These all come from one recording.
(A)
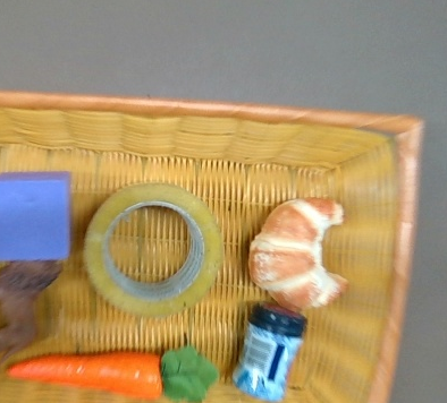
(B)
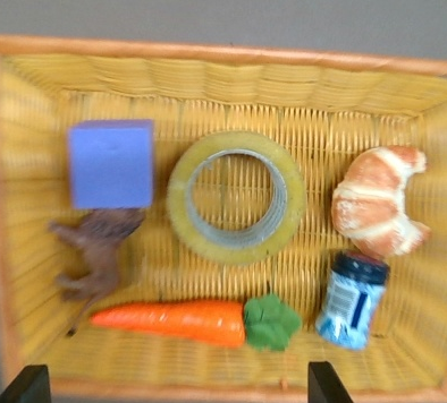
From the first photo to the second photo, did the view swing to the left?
yes
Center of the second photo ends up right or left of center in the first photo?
left
